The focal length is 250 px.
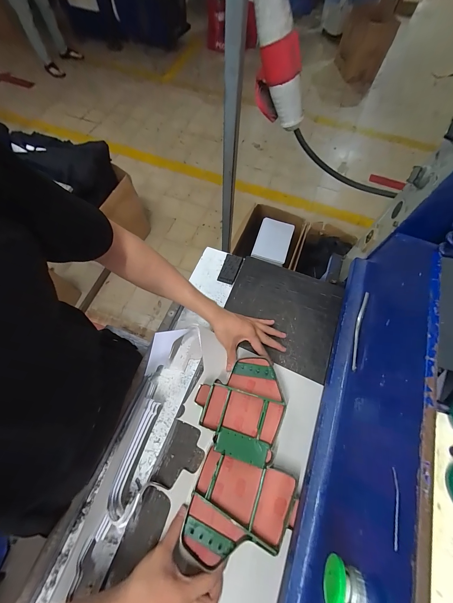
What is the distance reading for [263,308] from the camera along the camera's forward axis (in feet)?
2.018

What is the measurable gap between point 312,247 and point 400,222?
1.221 m

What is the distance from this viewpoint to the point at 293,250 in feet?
5.389

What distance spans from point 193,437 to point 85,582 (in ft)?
0.872

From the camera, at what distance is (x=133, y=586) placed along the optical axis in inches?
14.61

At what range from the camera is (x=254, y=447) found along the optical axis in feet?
1.562

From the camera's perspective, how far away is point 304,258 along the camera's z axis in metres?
1.622

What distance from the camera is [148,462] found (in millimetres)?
513

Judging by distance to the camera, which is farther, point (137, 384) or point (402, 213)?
point (137, 384)

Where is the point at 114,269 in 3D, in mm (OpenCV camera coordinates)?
(-203, -61, 451)

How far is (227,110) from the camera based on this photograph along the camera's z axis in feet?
1.688

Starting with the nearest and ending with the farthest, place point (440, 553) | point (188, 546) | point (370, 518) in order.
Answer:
1. point (440, 553)
2. point (370, 518)
3. point (188, 546)

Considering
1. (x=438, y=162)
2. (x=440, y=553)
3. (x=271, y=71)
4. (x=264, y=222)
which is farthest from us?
(x=264, y=222)

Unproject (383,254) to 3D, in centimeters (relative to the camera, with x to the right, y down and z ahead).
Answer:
(30.0, -9.2, 47.4)

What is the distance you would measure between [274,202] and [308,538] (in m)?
2.046

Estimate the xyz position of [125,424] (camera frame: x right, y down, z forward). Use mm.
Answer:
(-210, 252, 536)

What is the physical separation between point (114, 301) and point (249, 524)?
4.905 feet

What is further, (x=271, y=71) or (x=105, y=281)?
(x=105, y=281)

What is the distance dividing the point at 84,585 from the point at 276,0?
0.969 metres

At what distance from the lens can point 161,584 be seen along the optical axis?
38.0 centimetres

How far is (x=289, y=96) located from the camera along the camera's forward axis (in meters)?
0.461

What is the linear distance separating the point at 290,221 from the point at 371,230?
42.69 inches

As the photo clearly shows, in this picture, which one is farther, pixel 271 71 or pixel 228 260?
pixel 228 260
